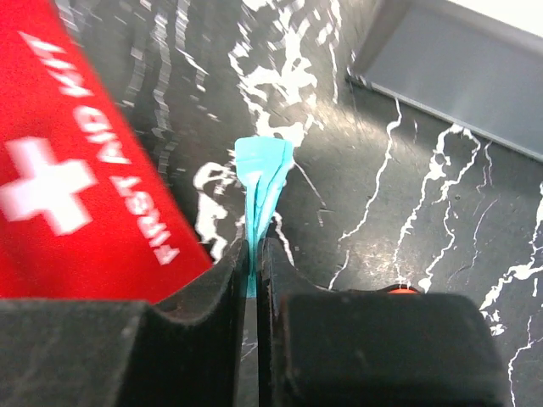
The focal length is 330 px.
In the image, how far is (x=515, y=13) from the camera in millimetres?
175

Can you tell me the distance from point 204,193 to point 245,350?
0.110 meters

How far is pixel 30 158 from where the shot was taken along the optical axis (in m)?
0.111

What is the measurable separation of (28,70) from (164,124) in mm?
90

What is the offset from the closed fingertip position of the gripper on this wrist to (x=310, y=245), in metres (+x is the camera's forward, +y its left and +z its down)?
(0.060, -0.032, 0.007)

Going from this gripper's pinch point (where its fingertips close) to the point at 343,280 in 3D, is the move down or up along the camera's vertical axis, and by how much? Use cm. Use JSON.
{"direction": "down", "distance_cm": 3.0}

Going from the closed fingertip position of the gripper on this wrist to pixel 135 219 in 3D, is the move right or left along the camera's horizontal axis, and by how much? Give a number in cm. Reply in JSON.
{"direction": "left", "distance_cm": 4.9}

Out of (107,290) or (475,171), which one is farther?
(475,171)

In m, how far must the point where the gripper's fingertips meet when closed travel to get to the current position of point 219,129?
0.087

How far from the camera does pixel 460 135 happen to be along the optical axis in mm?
189

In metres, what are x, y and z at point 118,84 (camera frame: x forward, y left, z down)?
(0.206, 0.096, -0.076)

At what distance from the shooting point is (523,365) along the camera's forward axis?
0.099ft

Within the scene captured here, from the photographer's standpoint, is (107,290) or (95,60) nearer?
(107,290)

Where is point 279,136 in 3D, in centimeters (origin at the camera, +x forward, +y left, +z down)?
(20.0, -0.4, -4.2)

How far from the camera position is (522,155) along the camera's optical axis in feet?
0.613

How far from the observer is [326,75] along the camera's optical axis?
0.192m

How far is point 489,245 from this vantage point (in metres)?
0.197

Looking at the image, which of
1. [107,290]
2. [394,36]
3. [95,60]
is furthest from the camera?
[95,60]

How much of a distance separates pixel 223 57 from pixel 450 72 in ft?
0.423

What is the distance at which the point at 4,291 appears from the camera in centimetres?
9.5

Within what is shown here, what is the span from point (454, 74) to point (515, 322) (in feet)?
0.505

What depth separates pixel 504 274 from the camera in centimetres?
19.9

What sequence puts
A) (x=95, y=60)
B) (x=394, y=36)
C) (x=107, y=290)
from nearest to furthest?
(x=107, y=290), (x=394, y=36), (x=95, y=60)

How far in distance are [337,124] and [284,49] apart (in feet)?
0.173

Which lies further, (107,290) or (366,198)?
(366,198)

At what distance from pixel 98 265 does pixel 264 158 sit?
2.87 inches

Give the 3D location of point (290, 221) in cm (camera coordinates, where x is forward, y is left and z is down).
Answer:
(20.8, -1.1, 0.9)
